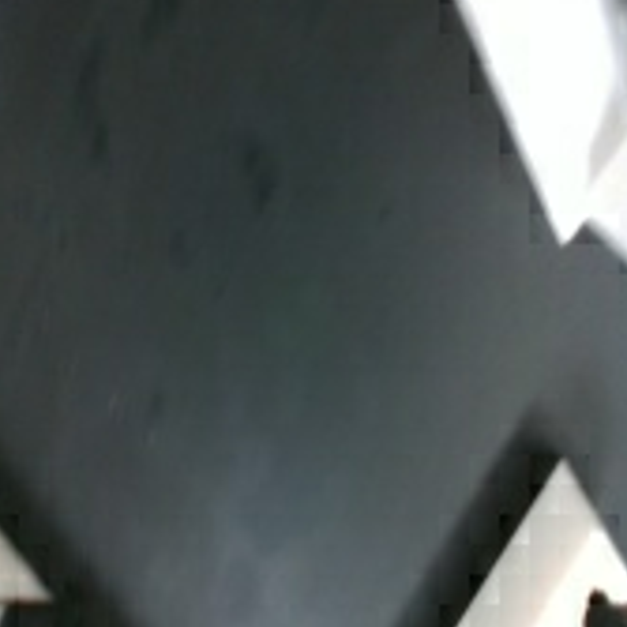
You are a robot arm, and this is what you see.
The point at [523, 279] has a depth from the camera of 0.214 m.
The range from the camera to the point at [610, 84] is 0.202 m.
In camera coordinates, the point at [478, 219] has a depth of 0.210 m.
In camera coordinates, the point at [332, 238] has a depth of 0.208 m.
The range from the camera to the point at [478, 95] is 0.202 m.
Looking through the camera, the point at [595, 501] is about 0.231 m away.
